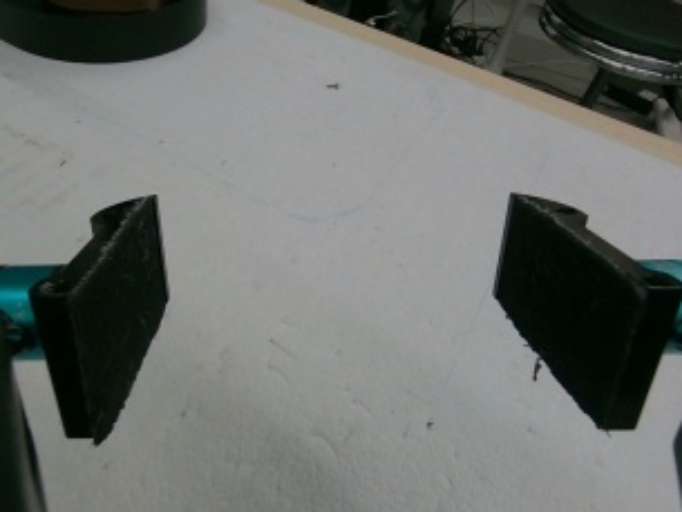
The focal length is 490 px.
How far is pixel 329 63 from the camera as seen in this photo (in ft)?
1.139

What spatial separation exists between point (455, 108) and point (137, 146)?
20.4cm

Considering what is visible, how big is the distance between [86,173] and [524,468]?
8.92 inches

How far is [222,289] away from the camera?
0.646 ft

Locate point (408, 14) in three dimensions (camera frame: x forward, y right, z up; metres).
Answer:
(1.549, 0.208, 0.763)

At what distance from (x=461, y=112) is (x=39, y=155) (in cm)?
25.5

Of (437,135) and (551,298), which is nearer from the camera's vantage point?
(551,298)

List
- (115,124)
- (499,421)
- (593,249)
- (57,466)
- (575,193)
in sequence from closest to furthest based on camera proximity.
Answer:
(593,249) → (57,466) → (499,421) → (115,124) → (575,193)

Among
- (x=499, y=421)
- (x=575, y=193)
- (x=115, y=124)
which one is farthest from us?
(x=575, y=193)

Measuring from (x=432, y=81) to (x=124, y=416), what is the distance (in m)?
0.299

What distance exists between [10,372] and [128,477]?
0.102 m

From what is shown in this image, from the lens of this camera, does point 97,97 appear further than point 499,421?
Yes

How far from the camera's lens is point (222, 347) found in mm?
179

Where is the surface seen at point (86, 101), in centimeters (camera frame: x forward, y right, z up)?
(26.9, -14.9, 9.0)

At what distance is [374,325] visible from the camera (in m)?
0.199

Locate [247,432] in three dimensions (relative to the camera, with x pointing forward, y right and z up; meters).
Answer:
(0.160, -0.031, -0.059)

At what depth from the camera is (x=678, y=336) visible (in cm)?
8.6

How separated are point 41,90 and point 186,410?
0.735 feet

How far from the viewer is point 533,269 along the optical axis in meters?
0.103

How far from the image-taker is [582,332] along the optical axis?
0.091 metres

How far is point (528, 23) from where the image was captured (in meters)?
2.190

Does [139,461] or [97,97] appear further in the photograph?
[97,97]

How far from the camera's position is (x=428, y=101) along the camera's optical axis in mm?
332
